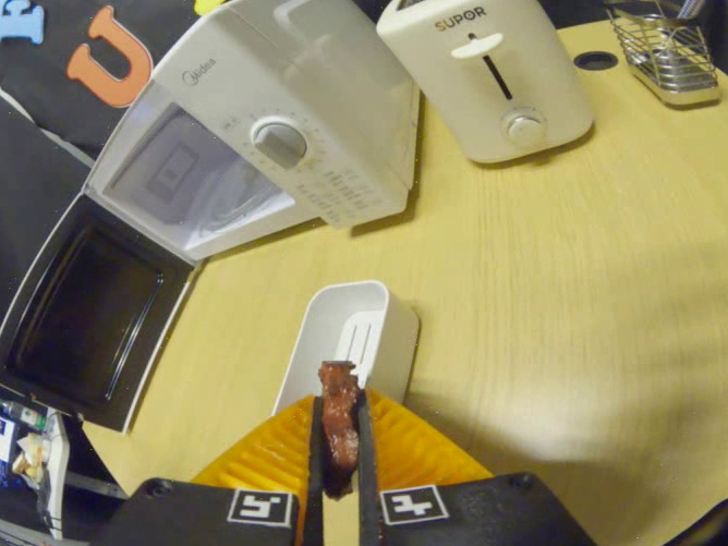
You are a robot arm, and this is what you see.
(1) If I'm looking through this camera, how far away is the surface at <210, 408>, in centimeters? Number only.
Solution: 33.3
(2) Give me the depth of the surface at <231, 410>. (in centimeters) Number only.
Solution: 31.2
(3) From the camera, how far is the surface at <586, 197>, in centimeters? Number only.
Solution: 21.4
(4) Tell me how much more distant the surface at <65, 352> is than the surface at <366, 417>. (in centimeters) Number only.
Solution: 23.4
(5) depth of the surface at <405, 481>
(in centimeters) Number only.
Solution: 8.0
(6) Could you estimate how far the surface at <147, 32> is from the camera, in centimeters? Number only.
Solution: 49.6
